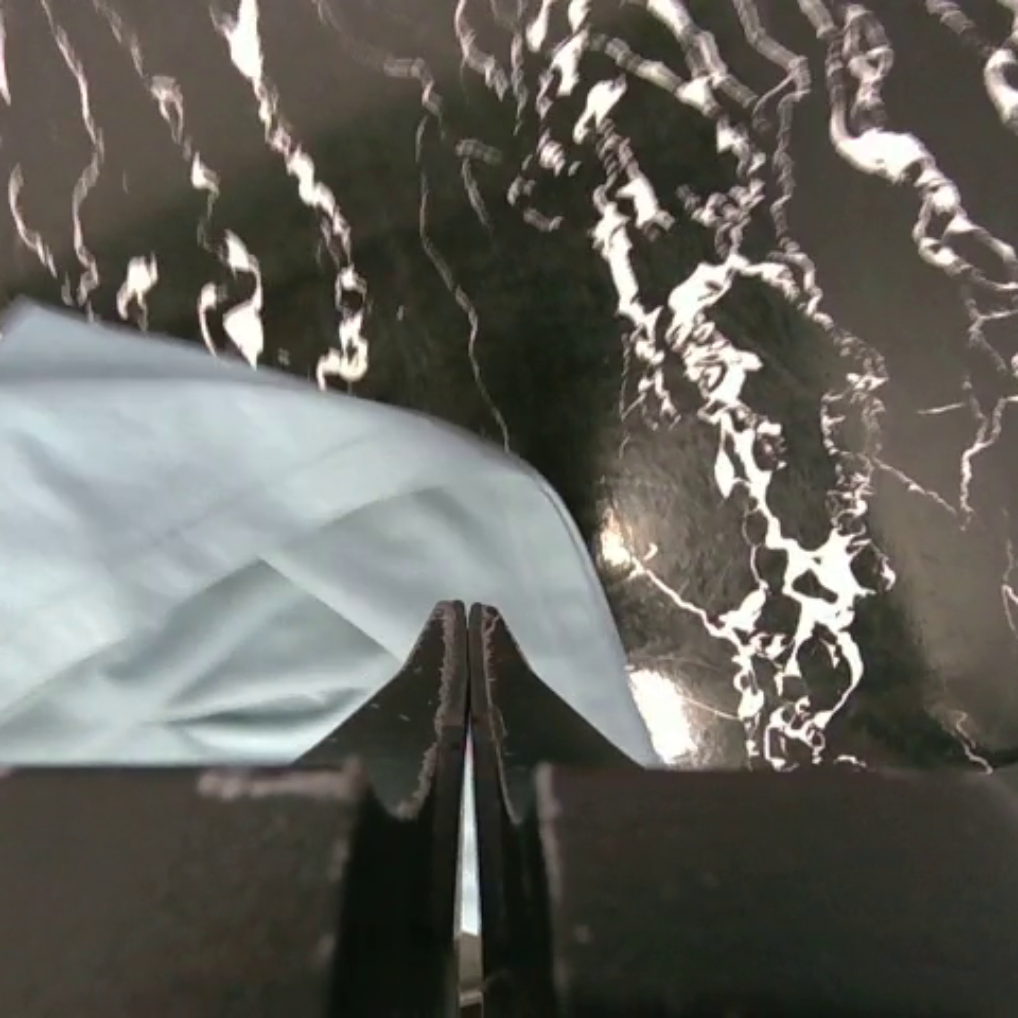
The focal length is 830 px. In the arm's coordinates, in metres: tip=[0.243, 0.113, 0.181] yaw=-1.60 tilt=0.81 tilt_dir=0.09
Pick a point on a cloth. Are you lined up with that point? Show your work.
Cloth: pixel (83, 541)
Where the gripper would land if lowered straight down: (526, 543)
Gap right in the picture ~ -0.154 m
Gap up in the picture ~ 0.003 m
Picture right, in the arm's axes = (cos(yaw), sin(yaw)) = (cos(-1.60), sin(-1.60)) = (-0.029, -1.000)
Picture up, in the arm's axes = (-sin(yaw), cos(yaw)) = (1.000, -0.029)
Move = gap right * picture right + gap up * picture up = -0.154 * (-0.029, -1.000) + 0.003 * (1.000, -0.029) = (0.007, 0.154) m
Goal = tip + move = (0.243, 0.113) + (0.007, 0.154) = (0.250, 0.267) m
Distance to move = sqrt(0.007**2 + 0.154**2) = 0.154 m
Lined up (within 0.02 m)? 0.154 >= 0.02, so no
